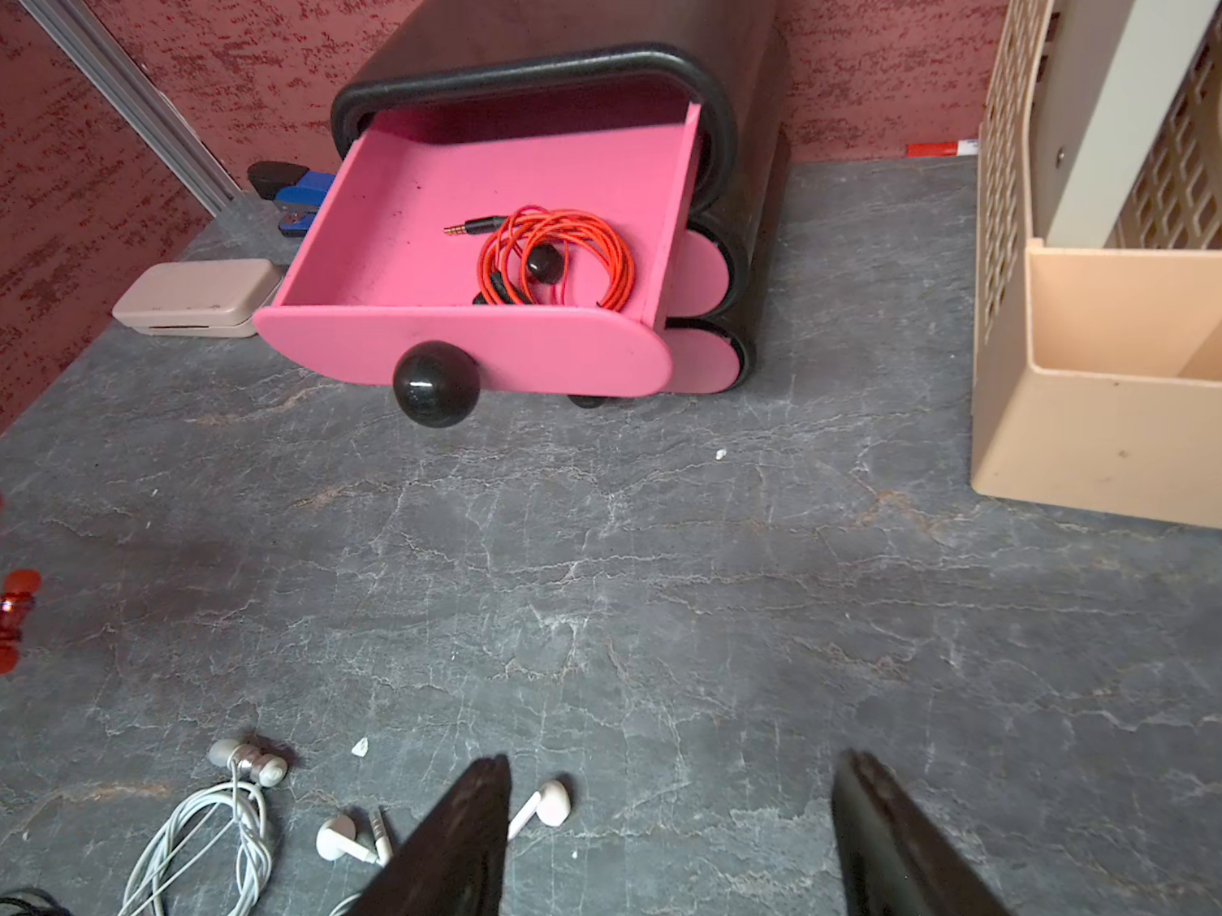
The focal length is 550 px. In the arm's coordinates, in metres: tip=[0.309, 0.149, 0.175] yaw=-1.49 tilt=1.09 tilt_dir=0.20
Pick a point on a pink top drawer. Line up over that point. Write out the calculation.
Pink top drawer: at (552, 345)
Going straight down, the gripper lands at: (751, 849)
Gap right in the image ≈ -0.046 m
Gap up in the image ≈ 0.131 m
Image right, in the arm's axes = (cos(yaw), sin(yaw)) = (cos(-1.49), sin(-1.49)) = (0.081, -0.997)
Image up, in the arm's axes = (-sin(yaw), cos(yaw)) = (0.997, 0.081)
Move = gap right * image right + gap up * image up = -0.046 * (0.081, -0.997) + 0.131 * (0.997, 0.081) = (0.127, 0.056) m
Goal = tip + move = (0.309, 0.149) + (0.127, 0.056) = (0.436, 0.205) m
Length of the move = sqrt(0.127^2 + 0.056^2) = 0.139 m
Lined up before moving (within 0.02 m)? 0.139 >= 0.02, so no
